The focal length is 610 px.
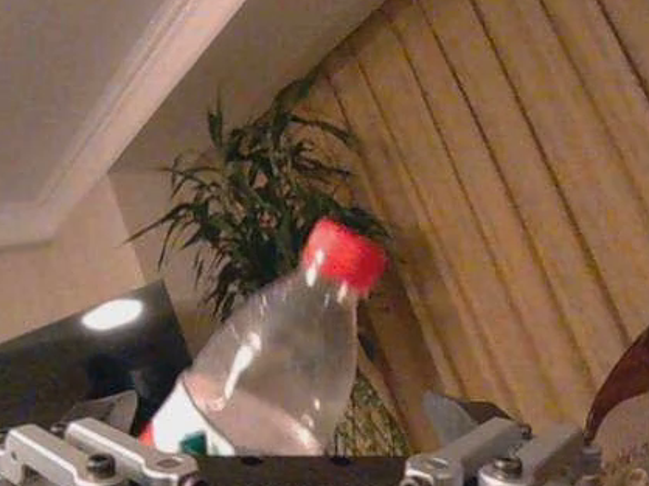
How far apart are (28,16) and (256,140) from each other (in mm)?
888

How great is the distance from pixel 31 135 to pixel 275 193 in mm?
1280

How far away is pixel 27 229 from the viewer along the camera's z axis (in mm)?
3166

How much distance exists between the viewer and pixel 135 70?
2494 mm

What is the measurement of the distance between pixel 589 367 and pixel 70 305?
8.158 ft

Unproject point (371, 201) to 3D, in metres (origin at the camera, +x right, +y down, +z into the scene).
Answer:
(0.205, -0.186, 2.778)

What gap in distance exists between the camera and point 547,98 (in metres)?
2.200

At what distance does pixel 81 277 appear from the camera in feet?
10.378

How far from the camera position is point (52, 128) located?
2695mm

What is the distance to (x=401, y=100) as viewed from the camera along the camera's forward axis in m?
2.595

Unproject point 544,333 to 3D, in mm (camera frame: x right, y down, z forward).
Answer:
(805, 336, 2341)

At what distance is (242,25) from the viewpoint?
2151 mm

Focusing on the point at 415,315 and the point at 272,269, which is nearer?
the point at 272,269

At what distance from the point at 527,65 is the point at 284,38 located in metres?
0.896

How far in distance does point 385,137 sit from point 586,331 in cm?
110.0

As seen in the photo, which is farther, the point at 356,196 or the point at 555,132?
the point at 356,196

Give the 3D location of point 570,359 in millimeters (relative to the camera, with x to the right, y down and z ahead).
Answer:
(882, 424, 2293)

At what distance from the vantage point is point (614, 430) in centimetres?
162.8

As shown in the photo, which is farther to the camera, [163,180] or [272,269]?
[163,180]

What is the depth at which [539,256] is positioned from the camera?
2.308m

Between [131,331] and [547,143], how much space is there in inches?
67.87
